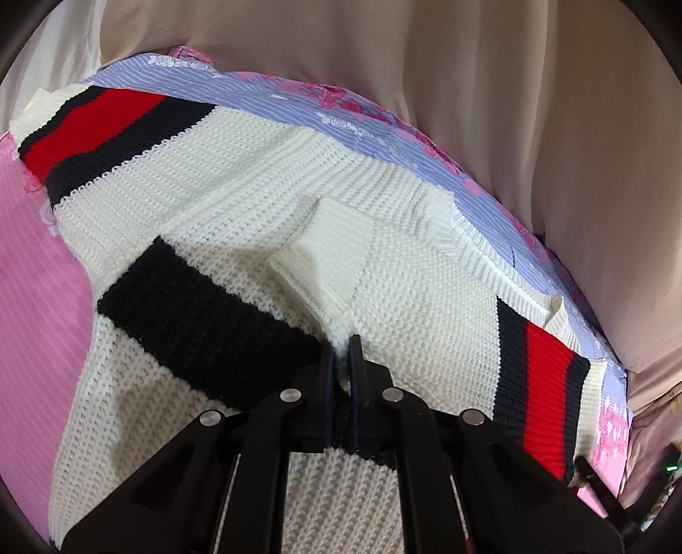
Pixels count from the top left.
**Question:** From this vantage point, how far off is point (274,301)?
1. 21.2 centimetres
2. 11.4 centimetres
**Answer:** 2

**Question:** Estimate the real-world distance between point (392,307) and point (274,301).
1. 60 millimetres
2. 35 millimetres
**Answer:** 1

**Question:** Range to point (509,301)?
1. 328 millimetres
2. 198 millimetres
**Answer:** 2

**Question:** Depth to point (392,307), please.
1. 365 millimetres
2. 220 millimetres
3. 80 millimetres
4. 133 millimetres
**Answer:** 4

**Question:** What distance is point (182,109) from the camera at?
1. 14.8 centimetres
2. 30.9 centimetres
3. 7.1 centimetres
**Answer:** 1

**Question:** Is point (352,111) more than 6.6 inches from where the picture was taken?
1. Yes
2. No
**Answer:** 1

